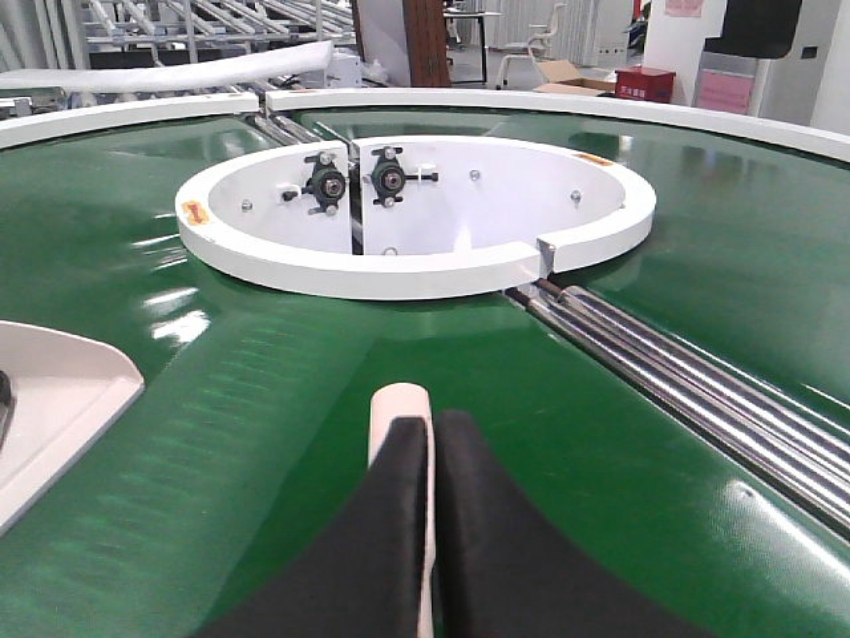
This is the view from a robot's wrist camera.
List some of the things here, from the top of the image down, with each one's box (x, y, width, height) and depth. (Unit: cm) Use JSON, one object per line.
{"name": "white plastic strip", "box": [0, 41, 333, 52], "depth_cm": 192.7}
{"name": "white plastic strip", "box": [267, 89, 583, 73], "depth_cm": 126.1}
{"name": "white plastic strip", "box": [0, 93, 259, 56], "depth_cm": 122.9}
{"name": "metal rod", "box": [525, 294, 325, 244], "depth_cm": 43.1}
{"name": "white plastic strip", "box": [369, 383, 67, 255], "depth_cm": 42.2}

